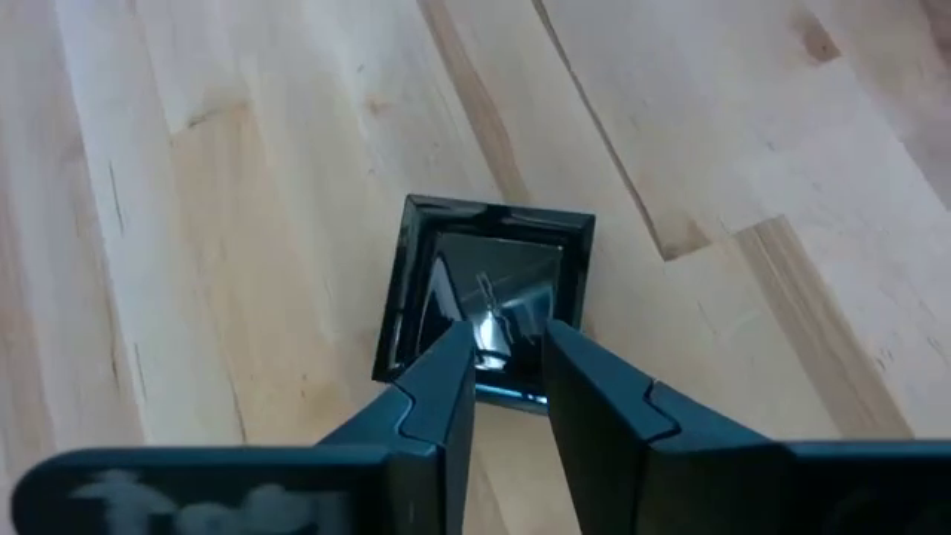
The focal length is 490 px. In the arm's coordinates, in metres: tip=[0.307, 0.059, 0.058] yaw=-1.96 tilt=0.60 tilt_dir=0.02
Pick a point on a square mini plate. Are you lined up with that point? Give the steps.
Square mini plate: at (491, 265)
Going straight down, the gripper lands at: (551, 350)
Gap right in the image ≈ -0.018 m
Gap up in the image ≈ 0.028 m
Image right, in the arm's axes = (cos(yaw), sin(yaw)) = (cos(-1.96), sin(-1.96)) = (-0.379, -0.925)
Image up, in the arm's axes = (-sin(yaw), cos(yaw)) = (0.925, -0.379)
Move = gap right · image right + gap up · image up = -0.018 · (-0.379, -0.925) + 0.028 · (0.925, -0.379) = (0.033, 0.006) m
New position = tip + move = (0.307, 0.059) + (0.033, 0.006) = (0.340, 0.065) m
Length of the move = √(0.033² + 0.006²) = 0.034 m
Lined up (within 0.02 m)? 0.034 ≥ 0.02, so no
